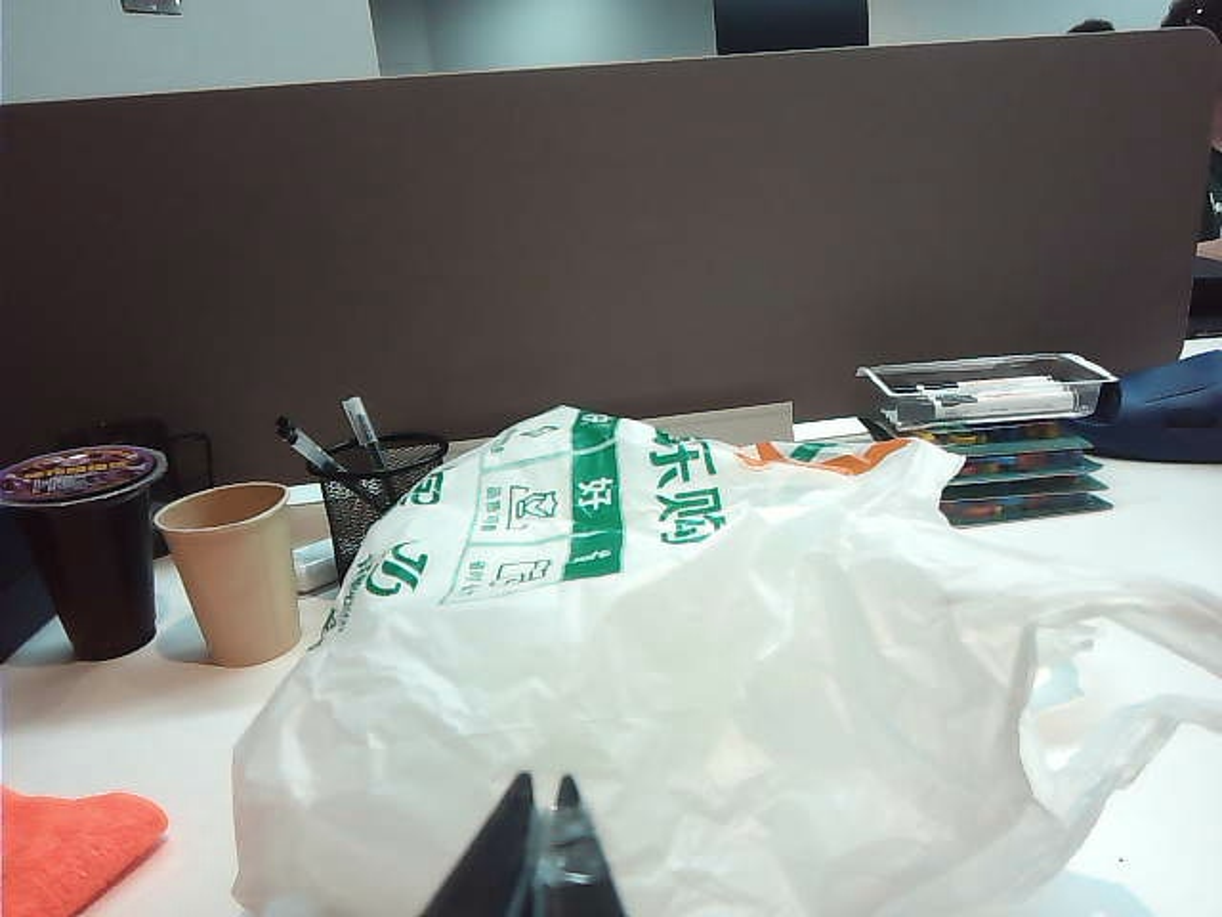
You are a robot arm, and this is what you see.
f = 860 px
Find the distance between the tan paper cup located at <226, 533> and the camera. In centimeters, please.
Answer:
48 centimeters
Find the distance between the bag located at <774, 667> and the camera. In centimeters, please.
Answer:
28 centimeters
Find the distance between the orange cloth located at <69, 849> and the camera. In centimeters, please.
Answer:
35 centimeters
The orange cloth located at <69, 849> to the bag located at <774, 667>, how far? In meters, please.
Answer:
0.29 meters
